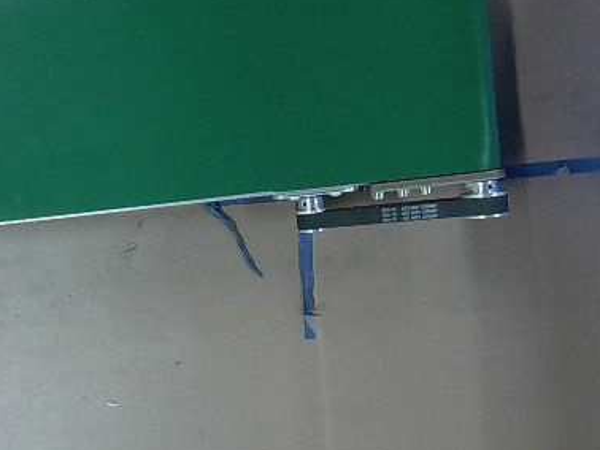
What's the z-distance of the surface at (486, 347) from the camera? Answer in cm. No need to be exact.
52 cm.
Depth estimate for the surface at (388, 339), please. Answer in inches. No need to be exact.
20 in.
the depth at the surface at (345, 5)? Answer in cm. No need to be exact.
42 cm.
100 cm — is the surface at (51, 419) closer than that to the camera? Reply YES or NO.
YES.
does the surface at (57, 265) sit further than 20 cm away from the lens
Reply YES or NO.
YES.
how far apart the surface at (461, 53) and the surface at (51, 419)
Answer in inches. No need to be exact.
14 in.
